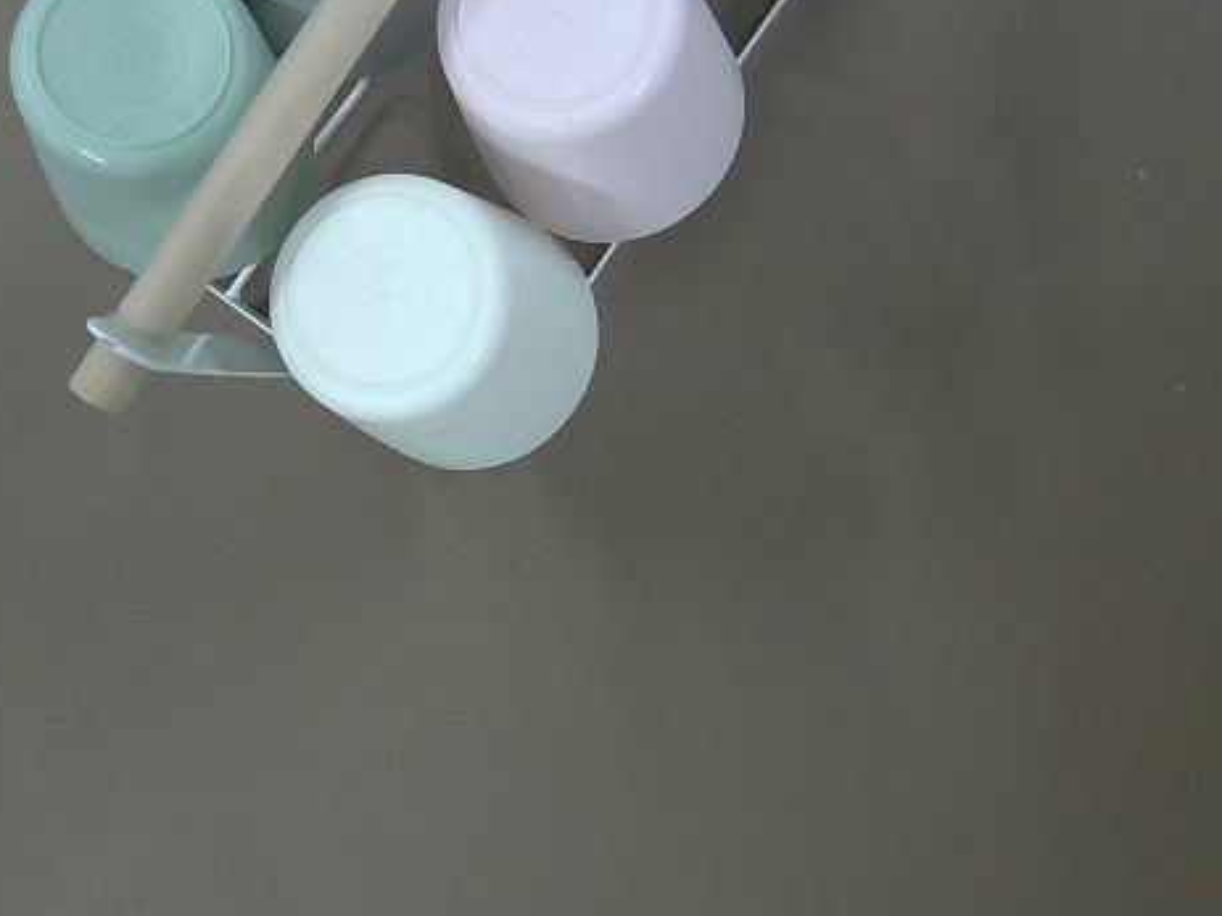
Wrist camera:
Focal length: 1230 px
How broad is the cup located at (436, 320)? Roughly is fine.
Roughly 6 cm.
